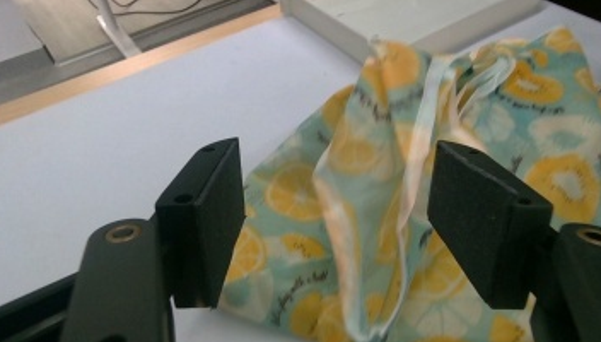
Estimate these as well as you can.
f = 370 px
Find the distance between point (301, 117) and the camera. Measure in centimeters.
I'd estimate 35.8 centimeters.
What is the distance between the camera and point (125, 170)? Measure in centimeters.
Roughly 31.7 centimeters.
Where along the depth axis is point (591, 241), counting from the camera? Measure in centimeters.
6.8 centimeters, roughly.
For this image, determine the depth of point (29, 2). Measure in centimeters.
178.7 centimeters, roughly.
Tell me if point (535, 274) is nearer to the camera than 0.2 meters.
Yep
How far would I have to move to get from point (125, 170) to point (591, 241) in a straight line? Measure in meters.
Roughly 0.322 meters.
